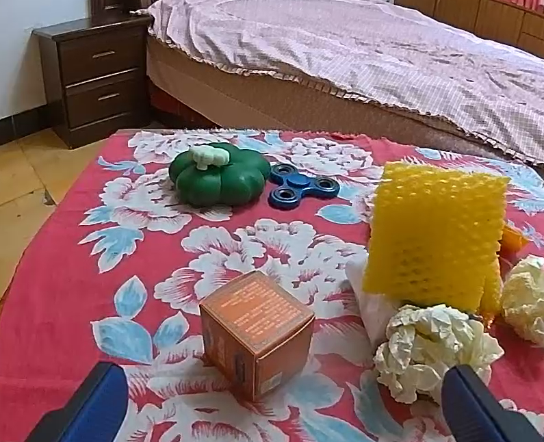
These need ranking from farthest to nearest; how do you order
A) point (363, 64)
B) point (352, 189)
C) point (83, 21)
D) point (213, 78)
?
point (83, 21), point (213, 78), point (363, 64), point (352, 189)

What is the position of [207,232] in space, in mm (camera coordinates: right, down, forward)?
(-53, 10, 343)

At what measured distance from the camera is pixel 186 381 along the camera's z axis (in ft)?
0.746

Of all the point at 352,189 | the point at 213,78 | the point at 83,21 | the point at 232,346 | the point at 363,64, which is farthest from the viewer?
the point at 83,21

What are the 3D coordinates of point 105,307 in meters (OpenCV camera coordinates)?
(-0.115, 0.058, 0.268)

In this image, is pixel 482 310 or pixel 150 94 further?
pixel 150 94

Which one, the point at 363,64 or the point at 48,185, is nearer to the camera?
the point at 363,64

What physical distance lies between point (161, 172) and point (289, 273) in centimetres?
19.1

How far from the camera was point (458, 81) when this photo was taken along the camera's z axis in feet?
3.353

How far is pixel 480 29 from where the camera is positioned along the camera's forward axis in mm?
2755

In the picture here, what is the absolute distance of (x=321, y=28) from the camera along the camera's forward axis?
61.80 inches

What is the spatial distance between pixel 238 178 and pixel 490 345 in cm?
24.7

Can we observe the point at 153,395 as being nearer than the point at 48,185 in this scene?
Yes

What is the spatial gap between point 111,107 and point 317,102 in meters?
1.015

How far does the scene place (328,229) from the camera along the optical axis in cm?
35.5

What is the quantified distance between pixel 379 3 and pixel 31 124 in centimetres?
220.3

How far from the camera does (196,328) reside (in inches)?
10.25

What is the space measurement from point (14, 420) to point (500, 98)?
110.6cm

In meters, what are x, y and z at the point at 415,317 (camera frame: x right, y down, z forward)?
(0.076, 0.051, 0.211)

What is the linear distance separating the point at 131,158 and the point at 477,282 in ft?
1.216

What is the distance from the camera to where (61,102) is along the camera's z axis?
1559 millimetres

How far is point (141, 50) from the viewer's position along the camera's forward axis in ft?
5.422

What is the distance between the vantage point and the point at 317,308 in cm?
28.1
